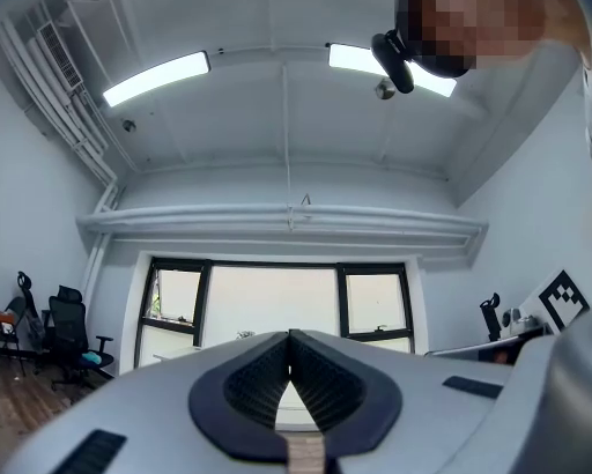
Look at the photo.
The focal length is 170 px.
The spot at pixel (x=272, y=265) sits 7 ft from the camera.
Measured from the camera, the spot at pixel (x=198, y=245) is 6 ft away.
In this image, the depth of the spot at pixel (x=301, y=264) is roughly 7 ft.
